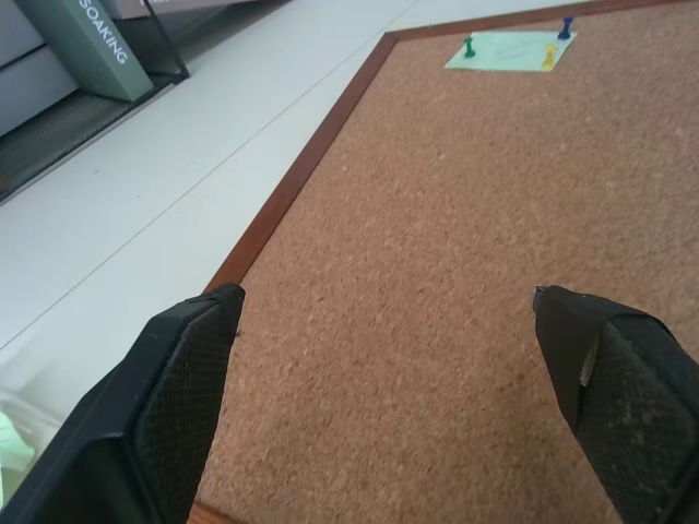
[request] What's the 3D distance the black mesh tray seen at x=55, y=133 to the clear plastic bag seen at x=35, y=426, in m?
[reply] 0.386
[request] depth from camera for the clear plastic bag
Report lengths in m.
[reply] 0.195
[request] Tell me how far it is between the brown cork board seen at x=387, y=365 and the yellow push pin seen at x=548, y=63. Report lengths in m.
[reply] 0.222
